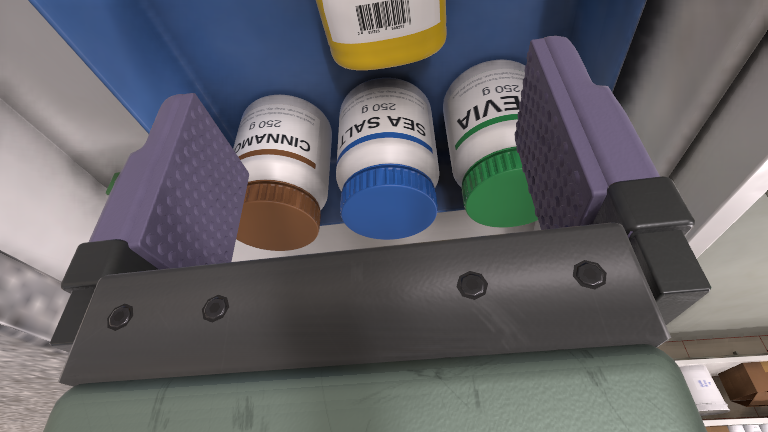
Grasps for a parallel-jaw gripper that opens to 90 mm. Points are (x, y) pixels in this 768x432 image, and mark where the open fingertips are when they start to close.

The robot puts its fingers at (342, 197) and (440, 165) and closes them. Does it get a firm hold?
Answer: Yes

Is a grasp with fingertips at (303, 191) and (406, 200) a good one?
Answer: No

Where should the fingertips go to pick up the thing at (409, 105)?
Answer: [[327, 180], [446, 178]]

